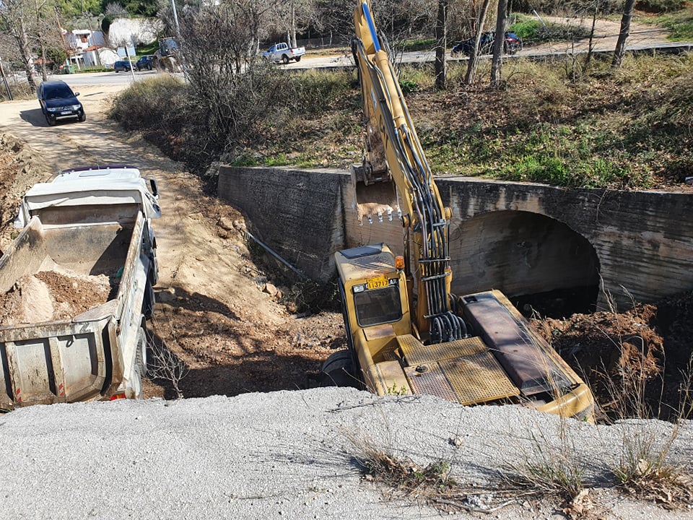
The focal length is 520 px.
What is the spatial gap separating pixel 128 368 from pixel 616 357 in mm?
7056

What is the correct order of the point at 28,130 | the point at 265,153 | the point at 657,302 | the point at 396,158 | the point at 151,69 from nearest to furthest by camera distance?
the point at 396,158, the point at 657,302, the point at 265,153, the point at 28,130, the point at 151,69

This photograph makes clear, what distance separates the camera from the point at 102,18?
55.8 meters

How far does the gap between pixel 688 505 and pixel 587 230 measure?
22.8 ft

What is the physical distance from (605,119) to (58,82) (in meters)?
20.9

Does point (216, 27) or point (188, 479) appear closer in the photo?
point (188, 479)

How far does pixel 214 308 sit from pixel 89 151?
10308 mm

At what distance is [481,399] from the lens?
541 cm

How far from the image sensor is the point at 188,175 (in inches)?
675

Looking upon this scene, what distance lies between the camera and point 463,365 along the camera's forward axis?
5.92m

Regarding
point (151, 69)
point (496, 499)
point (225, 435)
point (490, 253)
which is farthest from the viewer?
point (151, 69)

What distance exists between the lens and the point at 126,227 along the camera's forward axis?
10203 mm

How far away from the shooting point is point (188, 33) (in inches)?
652

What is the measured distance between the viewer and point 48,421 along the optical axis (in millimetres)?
5230

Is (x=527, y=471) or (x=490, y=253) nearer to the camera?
(x=527, y=471)

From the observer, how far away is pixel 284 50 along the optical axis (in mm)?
28016

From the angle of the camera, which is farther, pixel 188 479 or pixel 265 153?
pixel 265 153

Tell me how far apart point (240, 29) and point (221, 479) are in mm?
15282

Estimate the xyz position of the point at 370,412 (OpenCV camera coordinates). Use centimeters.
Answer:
(23, 145, 496)

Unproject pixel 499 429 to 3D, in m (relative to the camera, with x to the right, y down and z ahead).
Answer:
(1.35, 1.50, 4.62)

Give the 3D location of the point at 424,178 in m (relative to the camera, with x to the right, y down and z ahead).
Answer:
(0.96, -1.00, 6.46)

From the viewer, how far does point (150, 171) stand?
56.1 feet

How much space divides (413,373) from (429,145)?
29.3ft
